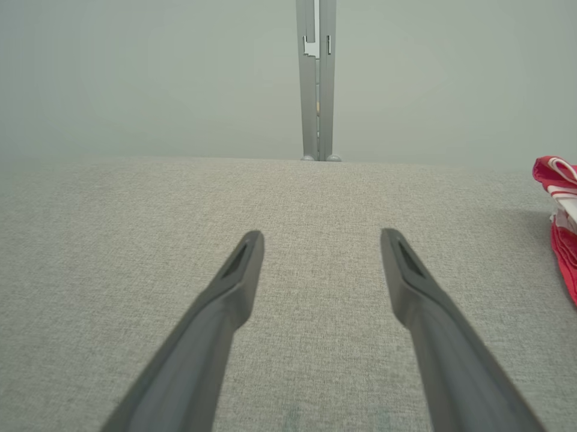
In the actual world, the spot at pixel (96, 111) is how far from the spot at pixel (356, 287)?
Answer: about 842 mm
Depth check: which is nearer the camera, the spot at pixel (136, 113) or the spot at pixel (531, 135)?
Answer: the spot at pixel (531, 135)
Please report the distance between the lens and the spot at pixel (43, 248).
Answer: about 293 mm
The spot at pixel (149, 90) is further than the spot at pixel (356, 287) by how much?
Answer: about 502 mm
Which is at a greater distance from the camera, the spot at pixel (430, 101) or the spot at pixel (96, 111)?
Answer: the spot at pixel (96, 111)
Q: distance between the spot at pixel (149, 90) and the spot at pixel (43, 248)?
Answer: about 556 mm
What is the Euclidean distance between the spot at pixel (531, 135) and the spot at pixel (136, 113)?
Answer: about 955 mm
